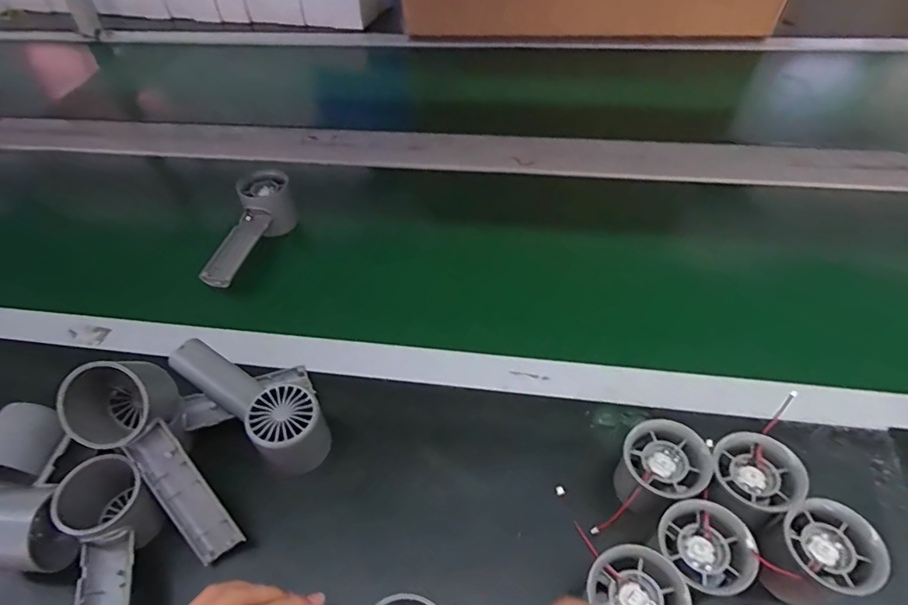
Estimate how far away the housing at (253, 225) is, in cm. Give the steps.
Opposite edges: (275, 169), (225, 288)
True span ≈ 13.9 cm
Apparent span = √((275 − 225)² + (288 − 169)²) = 129 px
Focal length ≈ 520 px
Distance = focal length × true span ÷ apparent span = 520 × 13.9 ÷ 129 = 56.0 cm
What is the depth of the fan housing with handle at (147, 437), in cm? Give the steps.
Opposite edges: (67, 375), (245, 541)
True span ≈ 17.7 cm
Apparent span = √((245 − 67)² + (541 − 375)²) = 243 px
Distance = focal length × true span ÷ apparent span = 520 × 17.7 ÷ 243 = 37.9 cm
